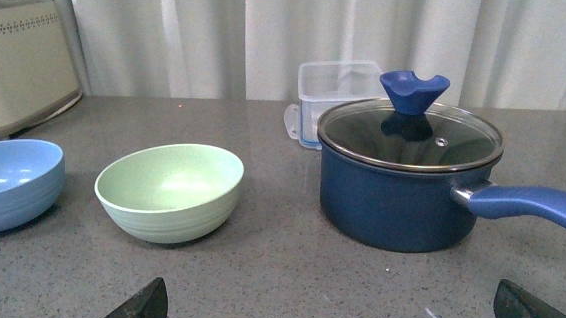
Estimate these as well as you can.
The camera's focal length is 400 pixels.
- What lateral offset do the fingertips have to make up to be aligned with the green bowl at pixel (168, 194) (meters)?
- Probably 0.139 m left.
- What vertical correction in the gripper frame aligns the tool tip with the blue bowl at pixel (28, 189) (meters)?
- The gripper's vertical error to the blue bowl at pixel (28, 189), expressed in its own frame, is 0.103 m down.
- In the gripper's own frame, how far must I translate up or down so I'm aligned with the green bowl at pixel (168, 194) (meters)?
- The up/down offset of the green bowl at pixel (168, 194) from the tool axis, in the tool frame, is 0.137 m down.
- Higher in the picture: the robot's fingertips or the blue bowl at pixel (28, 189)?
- The blue bowl at pixel (28, 189) is higher in the picture.
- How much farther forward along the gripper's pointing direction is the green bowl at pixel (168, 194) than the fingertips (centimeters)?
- Something like 29.3 cm.
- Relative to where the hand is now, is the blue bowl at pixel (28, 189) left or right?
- Looks like left.
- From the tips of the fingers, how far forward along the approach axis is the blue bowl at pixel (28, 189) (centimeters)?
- The blue bowl at pixel (28, 189) is 24.1 cm ahead.
